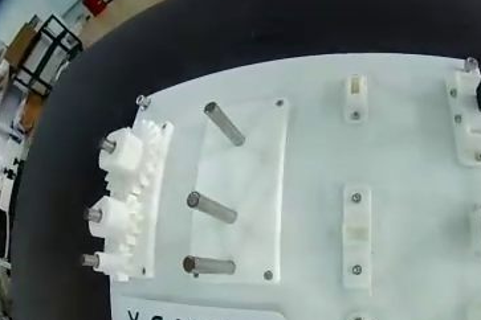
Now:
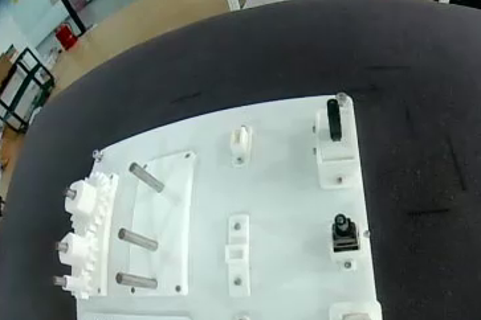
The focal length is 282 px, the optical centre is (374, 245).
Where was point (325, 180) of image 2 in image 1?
[464, 155]
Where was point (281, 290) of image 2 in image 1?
[412, 282]
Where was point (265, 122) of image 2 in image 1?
[381, 75]
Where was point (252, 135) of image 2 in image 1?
[368, 88]
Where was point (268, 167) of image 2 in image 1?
[391, 129]
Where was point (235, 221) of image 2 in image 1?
[353, 191]
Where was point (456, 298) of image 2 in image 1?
out of view
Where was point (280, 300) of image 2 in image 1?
[409, 294]
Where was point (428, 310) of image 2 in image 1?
out of view
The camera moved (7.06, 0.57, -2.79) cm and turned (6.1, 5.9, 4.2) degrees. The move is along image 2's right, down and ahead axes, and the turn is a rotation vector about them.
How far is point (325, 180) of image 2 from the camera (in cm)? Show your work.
Match in image 1: (464, 155)
Lens distortion: too large to triangulate
Estimated depth ≈ 19.8 cm
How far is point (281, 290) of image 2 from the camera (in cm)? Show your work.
Match in image 1: (412, 282)
Lens distortion: small
Corrected for the turn = (412, 282) rotated by (-6.1, -5.9, -4.2) degrees = (387, 311)
Disparity in x = 387 - 281 = 106 px
Pixels from centre = 387 - 374 = 13 px
Depth = (focal length × move right - pixels from centre × move ahead) / disparity = (282 × 7.06 - 13 × (-2.79)) / 106 = (1990.92 - (-36.27)) / 106 = 2027.19 / 106 = 19.1 cm
